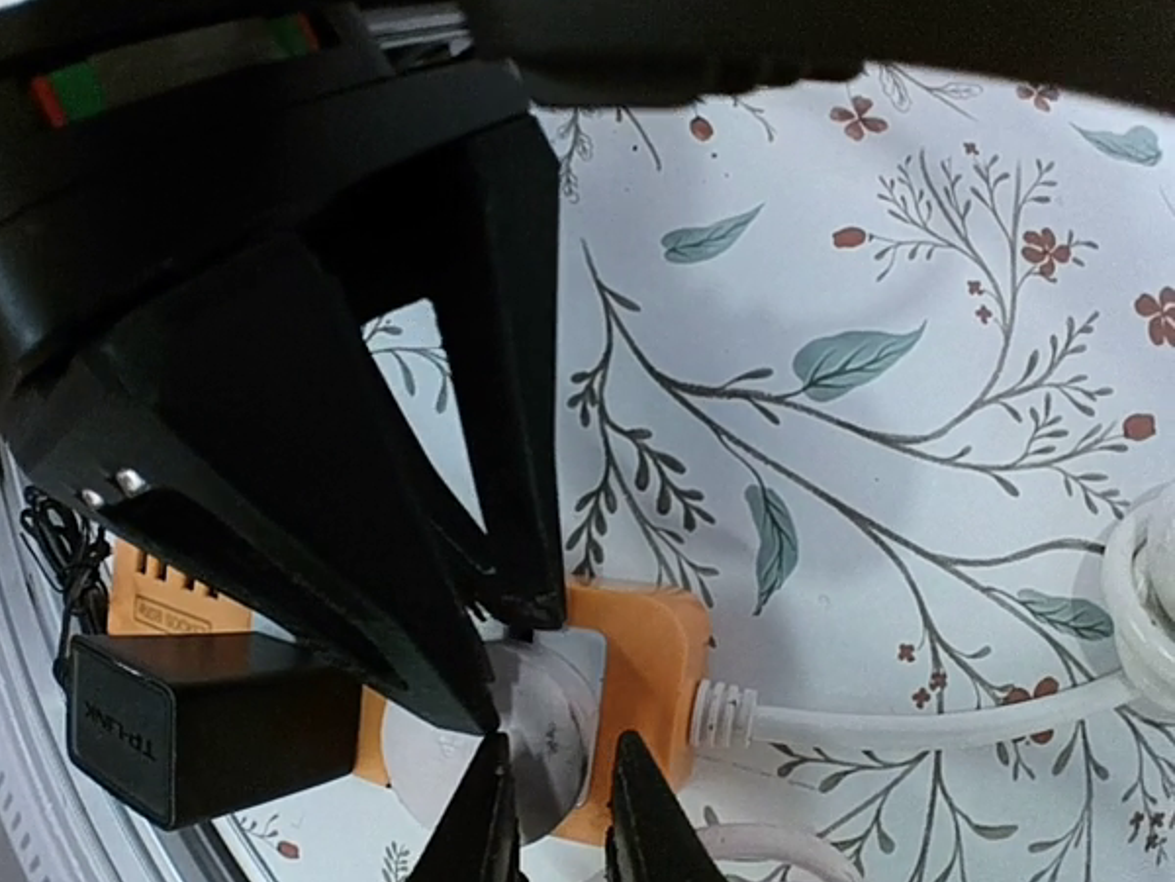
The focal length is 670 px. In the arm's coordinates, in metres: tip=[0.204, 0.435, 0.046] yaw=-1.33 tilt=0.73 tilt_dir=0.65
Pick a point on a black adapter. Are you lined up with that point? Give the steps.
Black adapter: at (198, 726)
Going straight down, the gripper lands at: (561, 757)
Gap right in the picture ≈ -0.049 m
Gap up in the picture ≈ 0.004 m
Picture right, in the arm's axes = (cos(yaw), sin(yaw)) = (cos(-1.33), sin(-1.33)) = (0.238, -0.971)
Picture up, in the arm's axes = (-sin(yaw), cos(yaw)) = (0.971, 0.238)
Move = gap right × picture right + gap up × picture up = -0.049 × (0.238, -0.971) + 0.004 × (0.971, 0.238) = (-0.008, 0.049) m
Target = tip + move = (0.204, 0.435) + (-0.008, 0.049) = (0.196, 0.484) m
Length of the move = √((-0.008)² + 0.049²) = 0.050 m
Lined up (within 0.02 m)? 0.050 ≥ 0.02, so no
